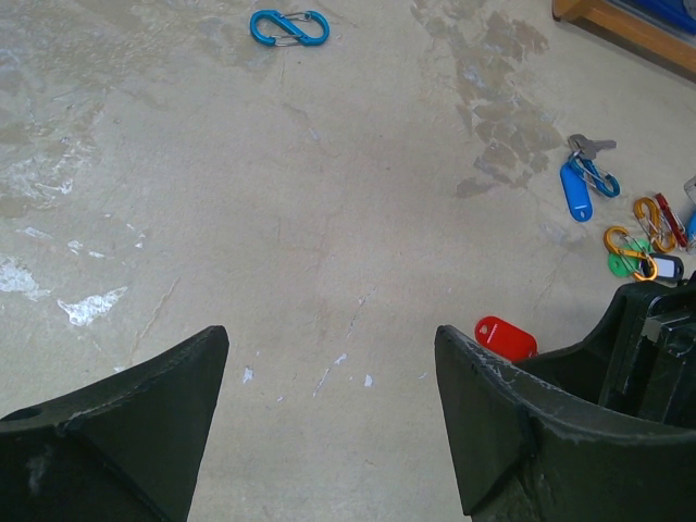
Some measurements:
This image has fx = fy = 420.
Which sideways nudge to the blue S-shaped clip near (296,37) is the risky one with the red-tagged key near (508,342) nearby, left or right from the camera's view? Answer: right
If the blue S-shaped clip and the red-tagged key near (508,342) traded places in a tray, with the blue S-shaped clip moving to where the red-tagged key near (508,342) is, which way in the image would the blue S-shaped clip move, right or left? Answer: right
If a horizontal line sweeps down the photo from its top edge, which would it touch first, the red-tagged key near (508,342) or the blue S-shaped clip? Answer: the blue S-shaped clip
